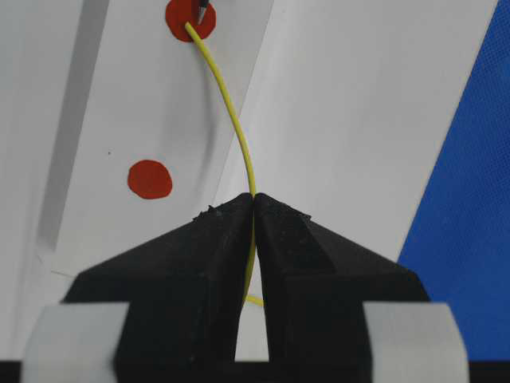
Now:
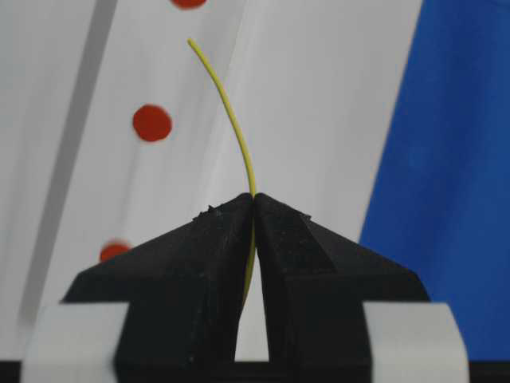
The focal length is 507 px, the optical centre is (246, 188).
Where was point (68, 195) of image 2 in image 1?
[89, 100]
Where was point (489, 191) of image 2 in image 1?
out of view
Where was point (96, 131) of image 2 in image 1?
[122, 19]
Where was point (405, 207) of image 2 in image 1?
[490, 125]
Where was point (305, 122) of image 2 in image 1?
[382, 15]
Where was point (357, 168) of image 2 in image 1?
[440, 76]
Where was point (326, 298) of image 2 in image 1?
on the gripper
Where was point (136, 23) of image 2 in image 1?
out of view
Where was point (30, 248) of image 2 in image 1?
[46, 162]
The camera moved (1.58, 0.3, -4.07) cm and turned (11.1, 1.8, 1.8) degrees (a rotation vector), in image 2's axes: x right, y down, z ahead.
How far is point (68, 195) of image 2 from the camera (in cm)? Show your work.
In image 1: (89, 100)
Lens distortion: small
Without the rotation = (89, 100) rotated by (-11.1, -1.8, -1.8) degrees = (72, 204)
Disparity in y = 204 − 195 = 9 px, too small to triangulate
Estimated depth ≈ 22.1 cm
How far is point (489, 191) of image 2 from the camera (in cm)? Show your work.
In image 1: out of view, so can't triangulate
Estimated depth ≈ 26.4 cm
